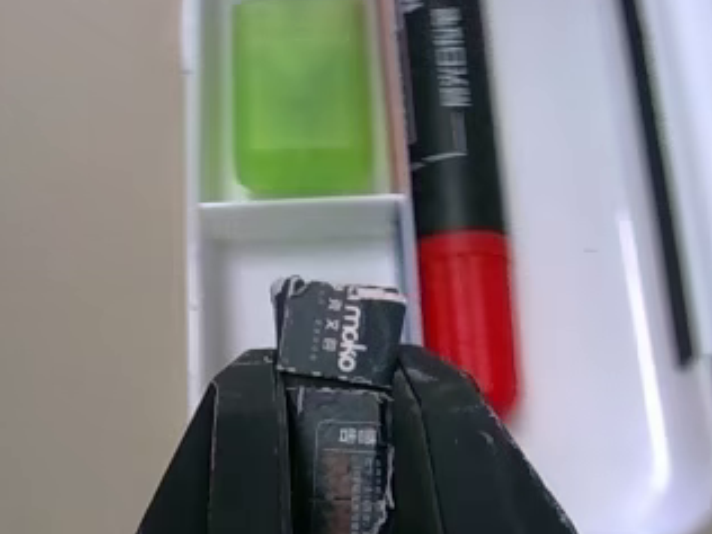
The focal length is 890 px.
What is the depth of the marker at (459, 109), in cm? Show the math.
Physical span ≈ 1.5 cm
Edge pixels: (405, 115), (491, 107)
Span in pixels = √((491 − 405)² + (115 − 107)²) = 86 px
Distance from the camera = focal length × physical span ÷ span in pixels = 890 × 1.5 ÷ 86 = 15.5 cm
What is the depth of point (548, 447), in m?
0.15
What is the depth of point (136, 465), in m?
0.16
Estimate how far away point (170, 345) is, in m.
0.17
